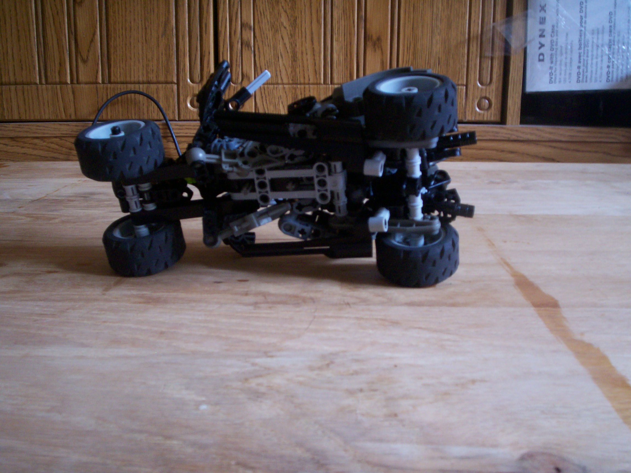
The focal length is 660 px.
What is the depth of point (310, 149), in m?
0.321
